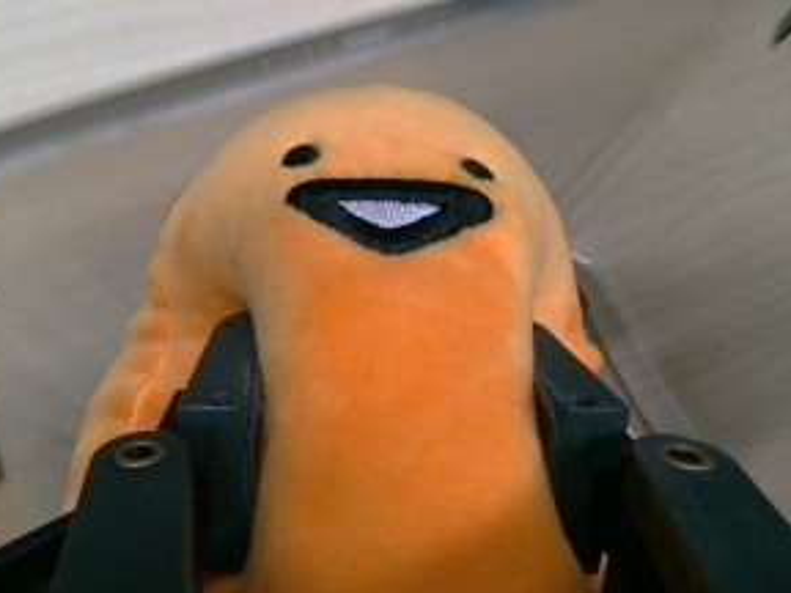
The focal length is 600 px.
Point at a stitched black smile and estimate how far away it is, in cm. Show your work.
Location: (394, 215)
Endpoints: (308, 216), (490, 216)
Size in the image = 490 - 308 = 182 px
Actual size ≈ 2.8 cm
Depth = focal length × actual size / size in the image = 600 × 2.8 / 182 = 9.2 cm
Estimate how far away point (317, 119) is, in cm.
10.4
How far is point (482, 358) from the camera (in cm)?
8.1
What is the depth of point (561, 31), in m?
0.29
